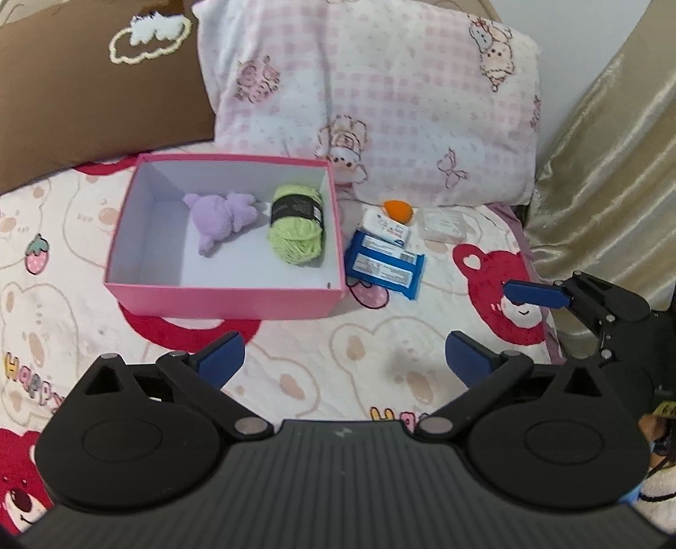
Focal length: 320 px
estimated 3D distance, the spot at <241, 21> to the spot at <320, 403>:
56.0 centimeters
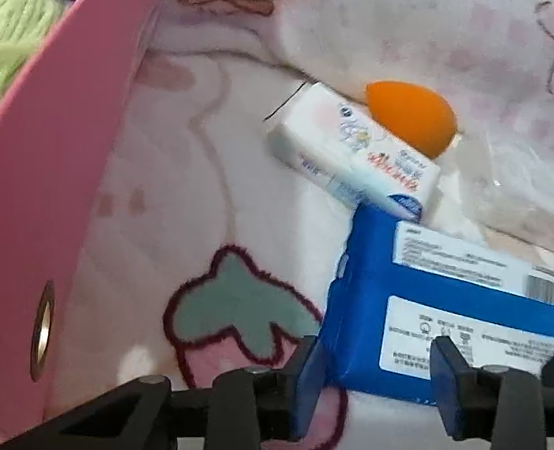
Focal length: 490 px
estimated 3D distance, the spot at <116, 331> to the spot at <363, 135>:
14.6 centimeters
